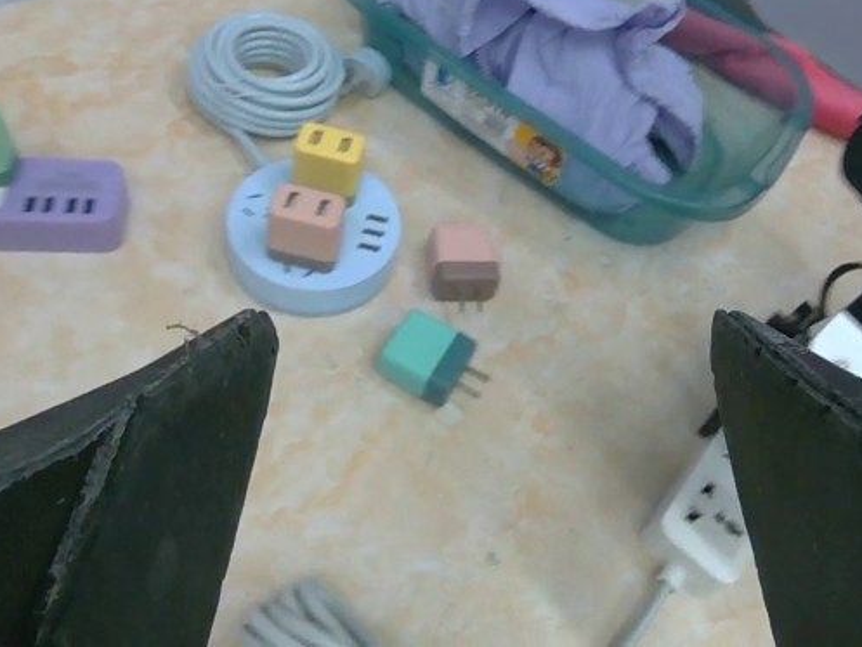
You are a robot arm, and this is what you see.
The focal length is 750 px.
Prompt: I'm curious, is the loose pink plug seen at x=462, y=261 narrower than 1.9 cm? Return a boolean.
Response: false

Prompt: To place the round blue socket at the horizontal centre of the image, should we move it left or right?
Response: right

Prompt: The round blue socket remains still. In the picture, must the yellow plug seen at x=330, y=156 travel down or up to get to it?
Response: down

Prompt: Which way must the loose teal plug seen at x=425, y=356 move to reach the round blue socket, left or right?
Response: left

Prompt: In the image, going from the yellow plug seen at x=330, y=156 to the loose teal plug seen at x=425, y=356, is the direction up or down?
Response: down

